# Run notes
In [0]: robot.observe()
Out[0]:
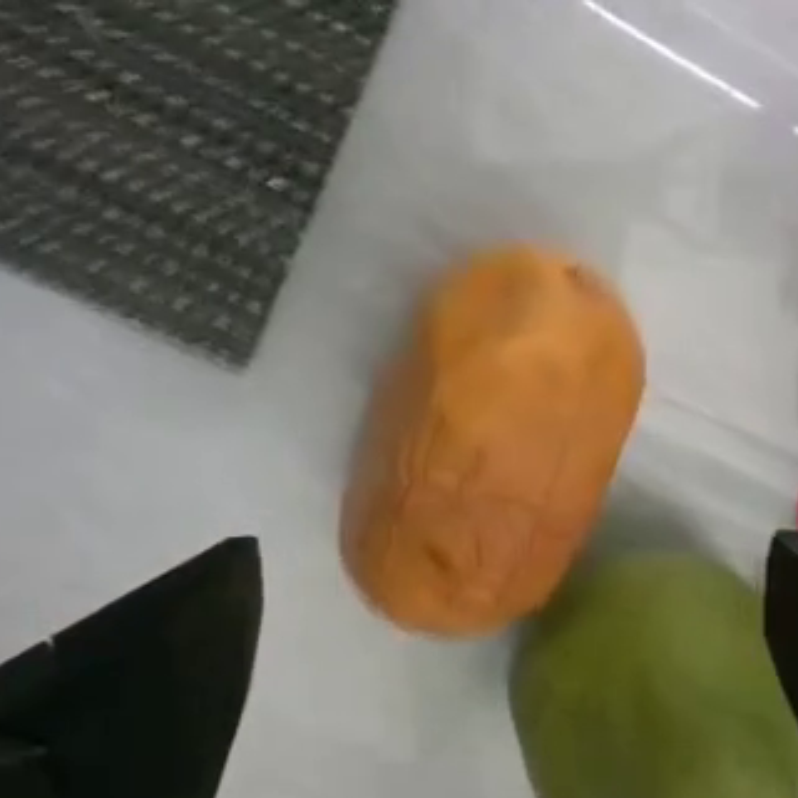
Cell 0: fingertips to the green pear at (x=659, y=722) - 77 mm
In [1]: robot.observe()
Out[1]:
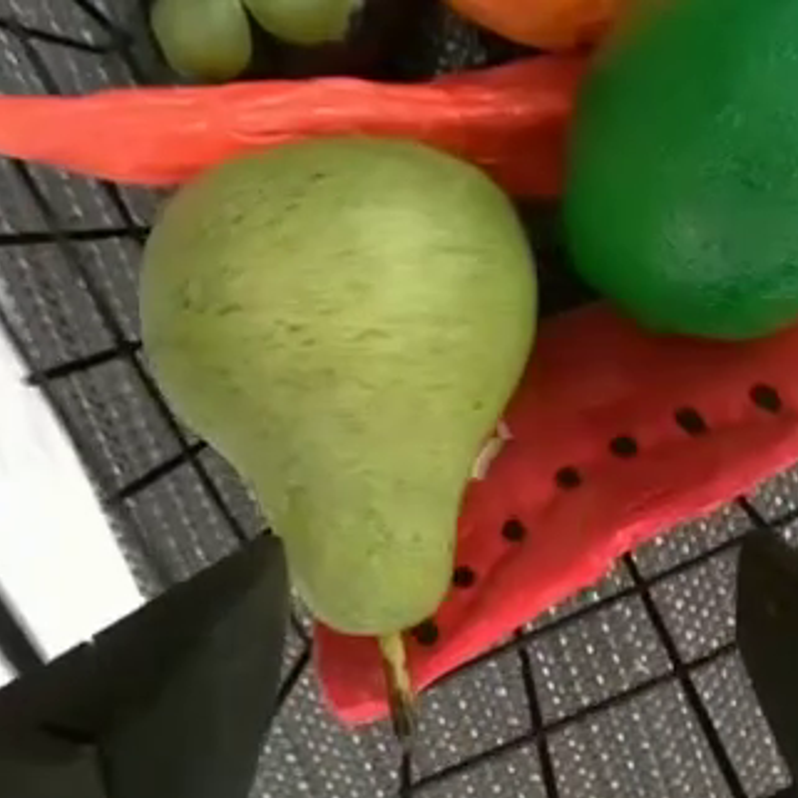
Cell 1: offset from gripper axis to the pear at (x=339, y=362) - 29 mm to the left, 22 mm up
